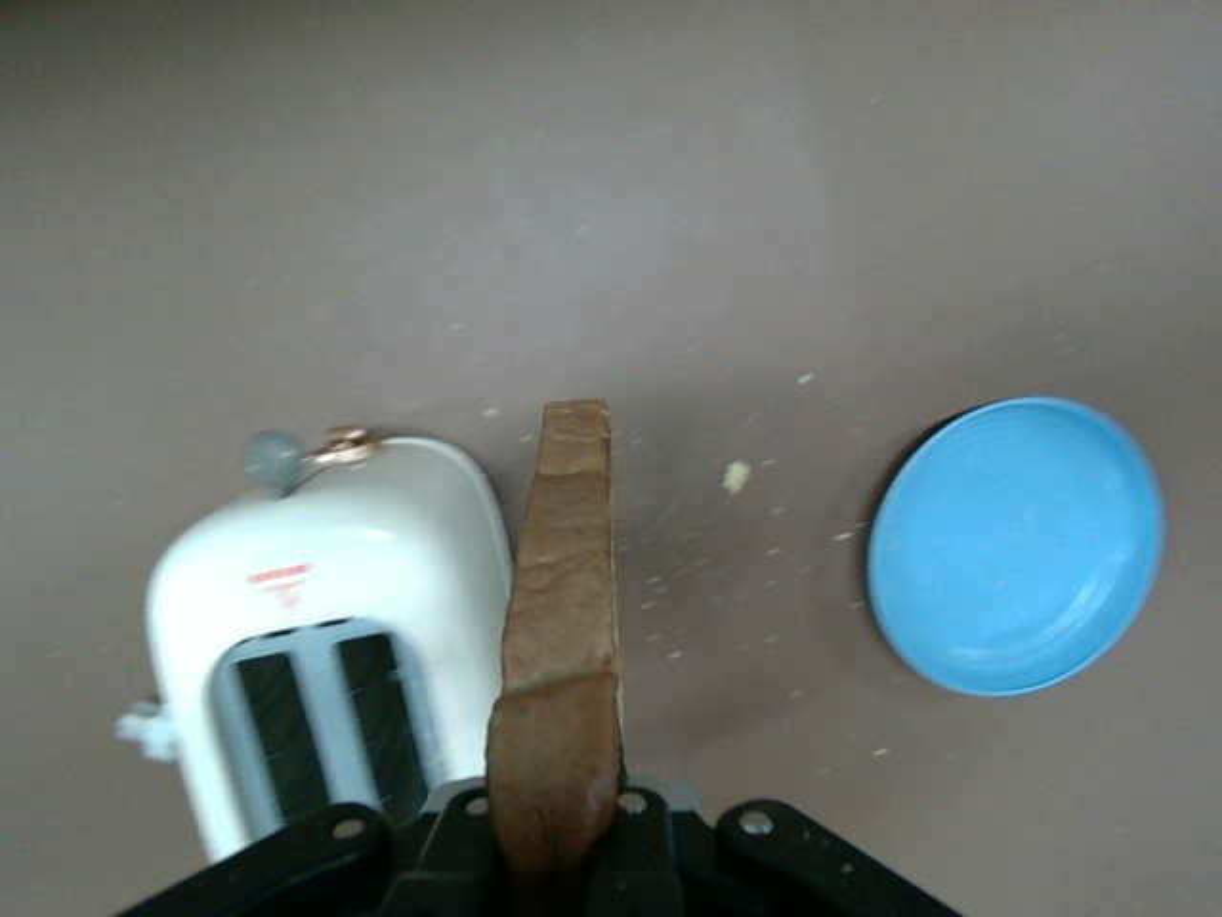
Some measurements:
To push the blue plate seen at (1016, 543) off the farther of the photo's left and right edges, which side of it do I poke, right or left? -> Right.
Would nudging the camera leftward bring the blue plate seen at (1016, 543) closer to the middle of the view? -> No.
